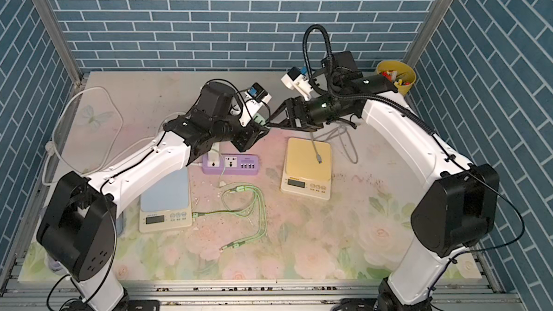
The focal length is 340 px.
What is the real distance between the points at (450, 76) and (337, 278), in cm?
67.1
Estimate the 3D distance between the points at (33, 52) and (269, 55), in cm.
74.4
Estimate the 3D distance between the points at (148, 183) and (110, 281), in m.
0.206
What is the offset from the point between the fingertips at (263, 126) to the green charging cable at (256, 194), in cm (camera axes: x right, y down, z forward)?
-0.8, 19.1, 9.6
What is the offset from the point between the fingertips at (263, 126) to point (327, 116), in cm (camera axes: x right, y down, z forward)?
12.5, -3.0, -11.3
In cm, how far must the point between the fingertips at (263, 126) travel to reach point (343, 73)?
24.0
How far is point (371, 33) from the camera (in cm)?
113.9
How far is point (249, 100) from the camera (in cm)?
72.6
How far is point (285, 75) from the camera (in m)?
0.799
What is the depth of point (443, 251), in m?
0.491
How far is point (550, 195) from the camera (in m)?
0.699
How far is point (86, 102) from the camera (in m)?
1.167
